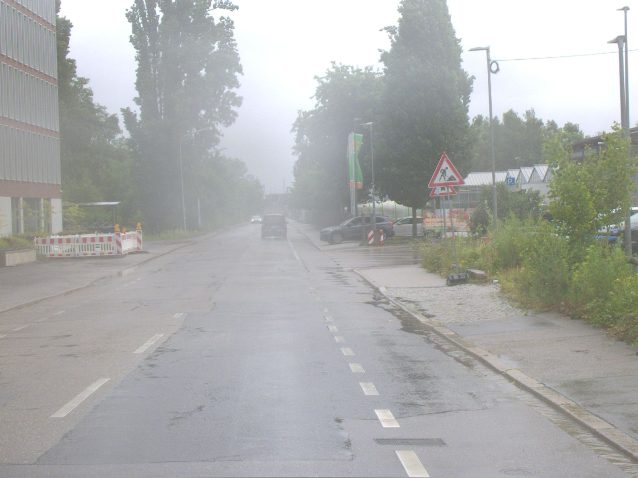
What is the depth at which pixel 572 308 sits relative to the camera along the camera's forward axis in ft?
69.5

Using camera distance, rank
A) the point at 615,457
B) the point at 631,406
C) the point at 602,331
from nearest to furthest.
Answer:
the point at 615,457
the point at 631,406
the point at 602,331

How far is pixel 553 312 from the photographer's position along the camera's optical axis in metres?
21.5

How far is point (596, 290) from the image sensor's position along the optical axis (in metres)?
20.3

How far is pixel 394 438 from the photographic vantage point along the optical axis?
9.87 meters

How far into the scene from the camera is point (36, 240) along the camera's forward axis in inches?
2636

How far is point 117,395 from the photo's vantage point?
42.7ft

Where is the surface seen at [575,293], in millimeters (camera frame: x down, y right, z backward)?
(803, 3777, -20165)

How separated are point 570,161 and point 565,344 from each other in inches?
268

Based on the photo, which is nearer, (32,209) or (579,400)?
(579,400)

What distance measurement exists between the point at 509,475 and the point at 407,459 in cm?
77

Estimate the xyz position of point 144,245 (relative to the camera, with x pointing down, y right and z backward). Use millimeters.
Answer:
(315, -8774, -68405)

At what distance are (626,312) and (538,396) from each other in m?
5.39

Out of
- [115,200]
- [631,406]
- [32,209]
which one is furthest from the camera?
[32,209]

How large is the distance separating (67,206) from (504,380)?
64.8 metres

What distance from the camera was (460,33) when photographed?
239 feet

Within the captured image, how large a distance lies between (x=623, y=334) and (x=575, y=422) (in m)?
4.58

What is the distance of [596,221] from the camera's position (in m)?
22.6

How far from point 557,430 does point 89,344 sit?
10.1 meters

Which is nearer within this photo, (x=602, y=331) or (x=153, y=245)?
(x=602, y=331)

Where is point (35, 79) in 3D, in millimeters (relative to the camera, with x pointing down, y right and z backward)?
(-9150, -16341, -78560)

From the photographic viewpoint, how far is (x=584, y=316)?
65.1ft

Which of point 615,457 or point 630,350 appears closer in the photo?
point 615,457
